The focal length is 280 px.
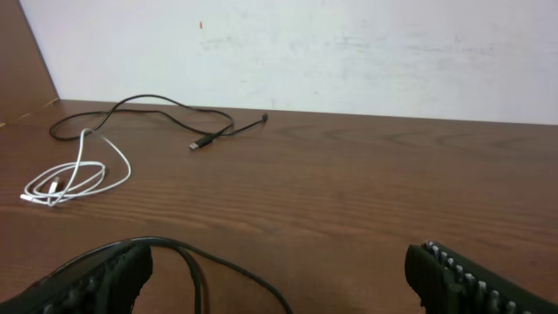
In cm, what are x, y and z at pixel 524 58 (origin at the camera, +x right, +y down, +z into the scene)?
(45.5, -18.7, 52.5)

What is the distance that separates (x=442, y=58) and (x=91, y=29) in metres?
0.691

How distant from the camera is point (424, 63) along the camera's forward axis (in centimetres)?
54.3

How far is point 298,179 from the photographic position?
407 mm

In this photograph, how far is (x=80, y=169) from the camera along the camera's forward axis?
0.414 m

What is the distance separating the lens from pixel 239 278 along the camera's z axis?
0.883ft

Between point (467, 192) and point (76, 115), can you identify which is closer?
point (467, 192)

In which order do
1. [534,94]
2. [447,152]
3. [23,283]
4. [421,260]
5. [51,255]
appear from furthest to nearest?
[534,94], [447,152], [51,255], [23,283], [421,260]

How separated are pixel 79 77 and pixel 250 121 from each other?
400mm

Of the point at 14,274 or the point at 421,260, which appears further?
the point at 14,274

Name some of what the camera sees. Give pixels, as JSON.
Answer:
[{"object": "short white coiled cable", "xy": [60, 185]}, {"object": "long black cable", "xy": [200, 143]}]

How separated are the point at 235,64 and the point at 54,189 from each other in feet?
1.220

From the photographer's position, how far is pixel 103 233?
0.311 meters

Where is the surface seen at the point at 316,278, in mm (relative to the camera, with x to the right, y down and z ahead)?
(33, 116, 271)

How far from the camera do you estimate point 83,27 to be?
561 mm

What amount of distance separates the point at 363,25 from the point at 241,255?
0.454 meters

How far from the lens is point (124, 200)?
359 millimetres

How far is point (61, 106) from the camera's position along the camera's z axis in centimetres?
61.1
